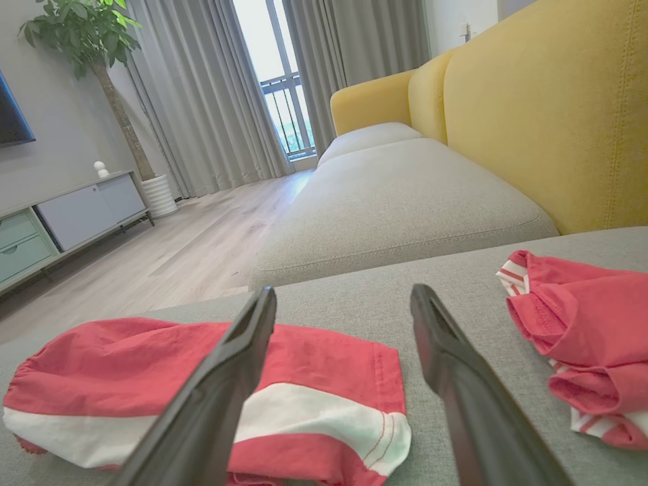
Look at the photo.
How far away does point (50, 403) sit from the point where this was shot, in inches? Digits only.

8.9

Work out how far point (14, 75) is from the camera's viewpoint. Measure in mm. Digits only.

2401

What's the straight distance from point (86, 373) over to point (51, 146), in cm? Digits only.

306.4

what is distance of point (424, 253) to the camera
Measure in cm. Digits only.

53.7

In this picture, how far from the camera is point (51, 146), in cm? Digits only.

255.9

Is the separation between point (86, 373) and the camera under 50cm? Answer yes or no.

Yes

